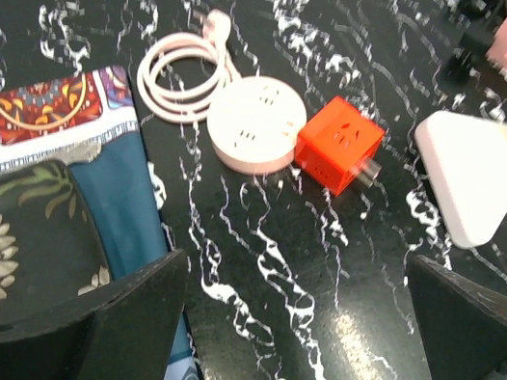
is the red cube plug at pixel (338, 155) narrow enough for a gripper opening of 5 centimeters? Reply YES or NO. NO
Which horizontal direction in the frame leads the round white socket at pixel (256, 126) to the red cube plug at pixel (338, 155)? right
